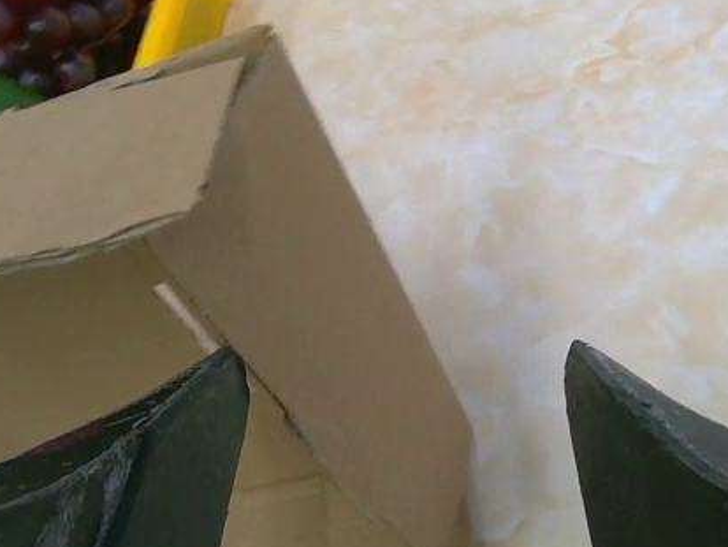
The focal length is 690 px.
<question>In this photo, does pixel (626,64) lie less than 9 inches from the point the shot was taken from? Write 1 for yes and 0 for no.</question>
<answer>0</answer>
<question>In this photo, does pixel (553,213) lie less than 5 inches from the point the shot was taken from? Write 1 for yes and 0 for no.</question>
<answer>0</answer>
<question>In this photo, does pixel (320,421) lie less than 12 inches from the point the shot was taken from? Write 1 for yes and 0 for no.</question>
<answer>1</answer>
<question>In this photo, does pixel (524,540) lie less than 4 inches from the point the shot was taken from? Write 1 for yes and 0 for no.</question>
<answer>0</answer>
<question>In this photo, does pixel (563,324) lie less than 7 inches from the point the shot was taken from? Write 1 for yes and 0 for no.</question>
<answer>0</answer>
